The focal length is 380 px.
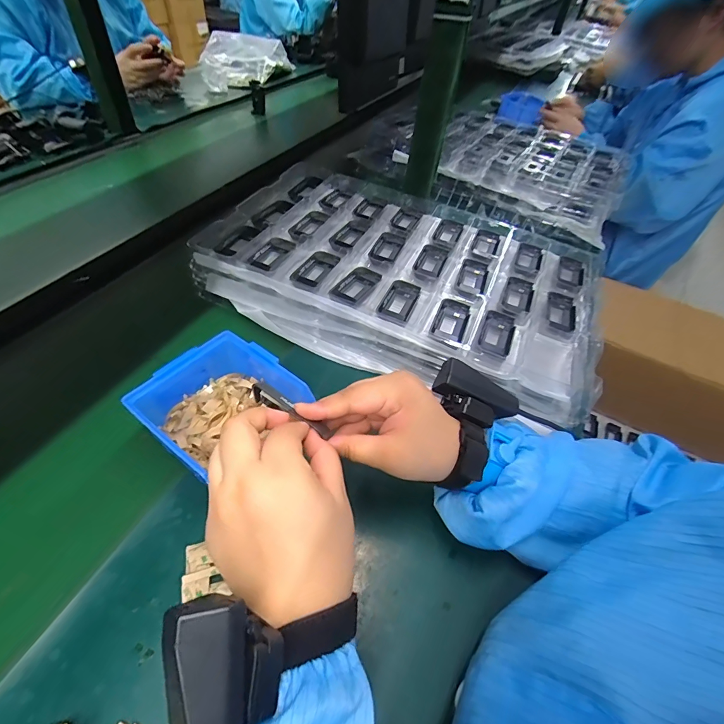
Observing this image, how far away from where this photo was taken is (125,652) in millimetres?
272

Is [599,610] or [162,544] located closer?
[599,610]

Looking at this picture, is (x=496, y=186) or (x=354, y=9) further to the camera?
(x=354, y=9)

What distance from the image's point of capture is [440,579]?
0.329 m

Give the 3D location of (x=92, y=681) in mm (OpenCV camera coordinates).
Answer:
(-184, 219, 259)

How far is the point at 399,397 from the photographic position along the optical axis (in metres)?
0.281

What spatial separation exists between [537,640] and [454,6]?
2.088 ft

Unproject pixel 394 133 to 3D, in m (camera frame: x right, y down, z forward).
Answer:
(0.067, -0.468, 0.777)

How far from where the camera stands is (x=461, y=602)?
1.049ft

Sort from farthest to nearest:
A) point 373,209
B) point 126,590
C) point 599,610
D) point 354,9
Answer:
point 354,9 > point 373,209 > point 126,590 > point 599,610

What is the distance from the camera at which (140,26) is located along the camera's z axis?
109.3 cm

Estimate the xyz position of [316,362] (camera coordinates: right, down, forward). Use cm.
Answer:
(-5.7, 0.0, 47.4)

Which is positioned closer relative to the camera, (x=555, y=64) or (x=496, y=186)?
(x=496, y=186)

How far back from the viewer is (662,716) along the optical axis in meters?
0.177

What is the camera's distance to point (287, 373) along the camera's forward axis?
371 mm

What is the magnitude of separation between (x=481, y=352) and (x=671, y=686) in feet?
0.917

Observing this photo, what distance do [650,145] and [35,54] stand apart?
1.384m

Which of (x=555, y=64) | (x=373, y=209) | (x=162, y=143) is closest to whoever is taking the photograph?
(x=373, y=209)

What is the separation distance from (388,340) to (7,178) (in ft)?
2.560

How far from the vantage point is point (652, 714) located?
179mm

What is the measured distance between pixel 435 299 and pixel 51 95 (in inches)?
42.05

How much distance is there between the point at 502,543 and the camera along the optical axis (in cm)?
30.0

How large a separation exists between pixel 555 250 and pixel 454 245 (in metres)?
0.165
